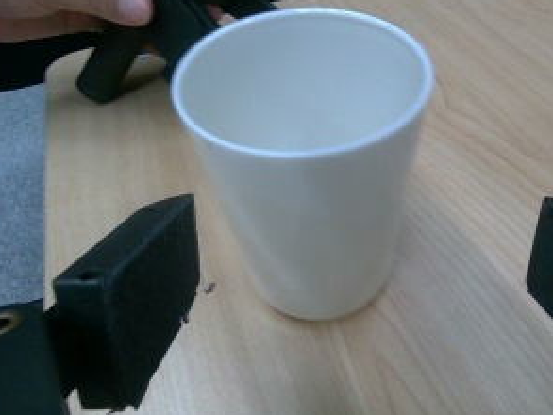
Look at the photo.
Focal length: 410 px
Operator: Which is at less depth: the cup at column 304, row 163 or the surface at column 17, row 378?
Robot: surface at column 17, row 378
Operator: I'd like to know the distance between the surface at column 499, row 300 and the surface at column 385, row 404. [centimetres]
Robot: 6.7
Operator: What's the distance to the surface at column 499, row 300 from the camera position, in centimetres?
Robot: 16.9
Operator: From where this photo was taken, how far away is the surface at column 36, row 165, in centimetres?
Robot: 117.9
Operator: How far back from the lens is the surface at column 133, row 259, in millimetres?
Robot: 71
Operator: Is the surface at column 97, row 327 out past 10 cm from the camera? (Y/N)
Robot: N.
